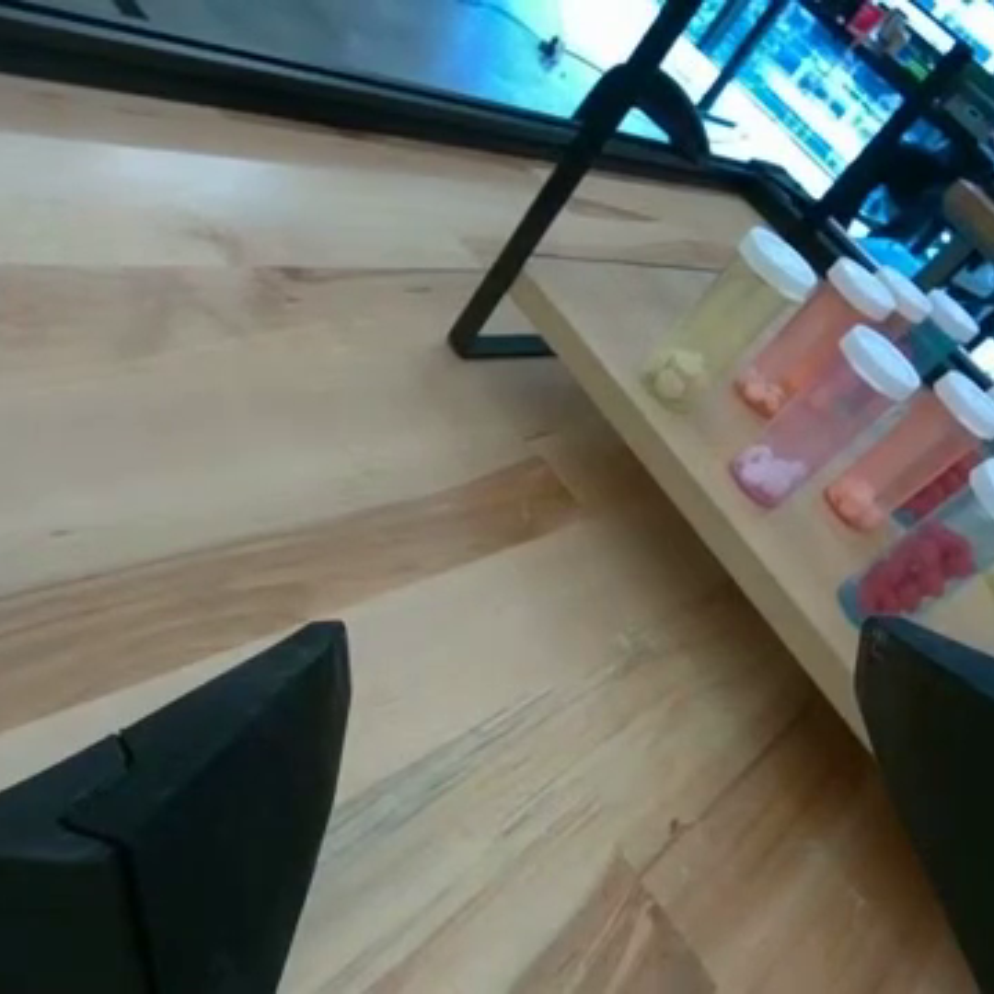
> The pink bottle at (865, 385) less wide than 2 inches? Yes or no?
yes
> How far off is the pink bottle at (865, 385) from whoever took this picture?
Its depth is about 11 inches.
